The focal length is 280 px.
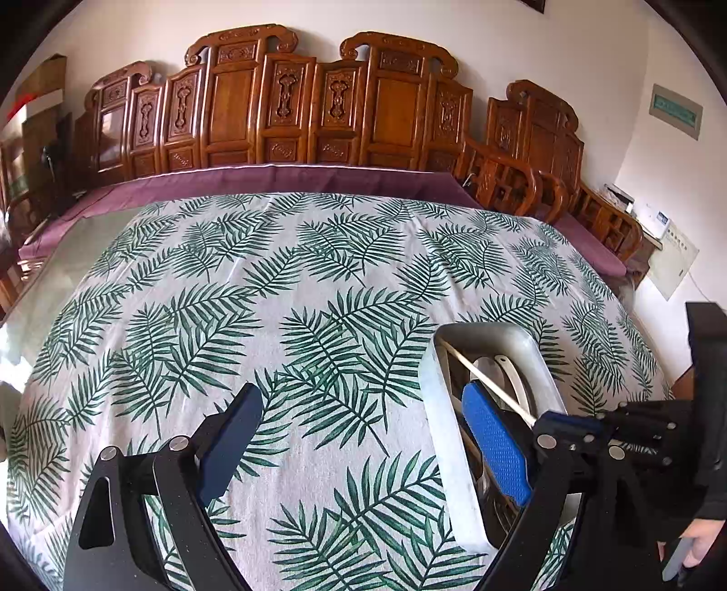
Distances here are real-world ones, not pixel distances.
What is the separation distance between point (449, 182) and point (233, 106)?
3.187 feet

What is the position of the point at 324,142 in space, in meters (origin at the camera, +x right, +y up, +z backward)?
(-0.161, 0.691, -1.003)

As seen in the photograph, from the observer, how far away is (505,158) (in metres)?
0.77

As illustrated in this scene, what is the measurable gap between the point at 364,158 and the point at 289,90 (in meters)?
0.45

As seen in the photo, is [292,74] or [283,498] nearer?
[283,498]

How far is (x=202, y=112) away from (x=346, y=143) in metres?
0.67

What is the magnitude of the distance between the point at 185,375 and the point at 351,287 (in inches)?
8.72

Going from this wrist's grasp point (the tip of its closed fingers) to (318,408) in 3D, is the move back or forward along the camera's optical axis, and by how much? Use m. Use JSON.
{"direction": "forward", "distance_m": 0.104}

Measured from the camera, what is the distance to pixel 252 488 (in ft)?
0.57

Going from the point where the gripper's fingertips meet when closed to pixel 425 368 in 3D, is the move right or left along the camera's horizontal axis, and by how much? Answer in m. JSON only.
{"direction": "right", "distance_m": 0.057}

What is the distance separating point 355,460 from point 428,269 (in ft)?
0.94

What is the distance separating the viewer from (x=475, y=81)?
901 mm

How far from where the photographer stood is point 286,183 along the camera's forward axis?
33.14 inches

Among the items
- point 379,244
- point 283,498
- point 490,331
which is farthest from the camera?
point 379,244

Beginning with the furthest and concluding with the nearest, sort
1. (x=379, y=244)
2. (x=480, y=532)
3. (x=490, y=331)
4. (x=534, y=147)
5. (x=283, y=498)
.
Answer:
1. (x=534, y=147)
2. (x=379, y=244)
3. (x=490, y=331)
4. (x=283, y=498)
5. (x=480, y=532)

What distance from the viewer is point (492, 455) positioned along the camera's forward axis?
86mm

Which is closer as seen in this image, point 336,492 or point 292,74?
point 336,492

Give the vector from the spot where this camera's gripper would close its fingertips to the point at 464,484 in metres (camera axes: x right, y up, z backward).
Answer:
(0.072, -0.089, -0.030)

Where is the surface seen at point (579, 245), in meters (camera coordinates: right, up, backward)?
(0.848, 0.252, -0.835)

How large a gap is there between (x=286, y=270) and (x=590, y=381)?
17.76 inches

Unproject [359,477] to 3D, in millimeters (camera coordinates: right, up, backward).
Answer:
(-3, -134, -196)

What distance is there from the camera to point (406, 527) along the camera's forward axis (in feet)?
0.55

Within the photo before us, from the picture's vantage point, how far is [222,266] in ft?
1.15

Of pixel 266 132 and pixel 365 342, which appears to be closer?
pixel 365 342

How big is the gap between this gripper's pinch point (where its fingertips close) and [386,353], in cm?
15.9

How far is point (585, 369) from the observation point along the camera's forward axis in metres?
0.30

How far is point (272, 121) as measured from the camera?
915mm
